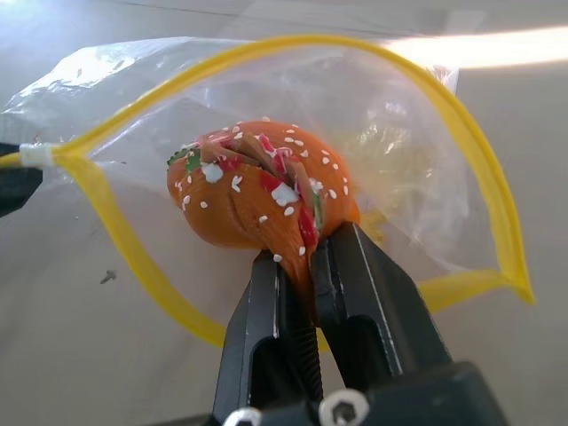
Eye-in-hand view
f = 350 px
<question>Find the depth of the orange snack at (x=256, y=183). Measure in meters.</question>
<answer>0.084 meters</answer>
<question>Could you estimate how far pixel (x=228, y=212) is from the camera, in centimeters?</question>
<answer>8.5 centimeters</answer>
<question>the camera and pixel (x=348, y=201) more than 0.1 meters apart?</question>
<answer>No</answer>
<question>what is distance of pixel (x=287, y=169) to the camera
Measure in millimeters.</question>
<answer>84 millimeters</answer>
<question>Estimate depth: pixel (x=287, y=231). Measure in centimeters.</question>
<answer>7.7 centimeters</answer>
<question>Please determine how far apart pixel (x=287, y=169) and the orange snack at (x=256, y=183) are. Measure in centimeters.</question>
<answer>0.8 centimeters</answer>
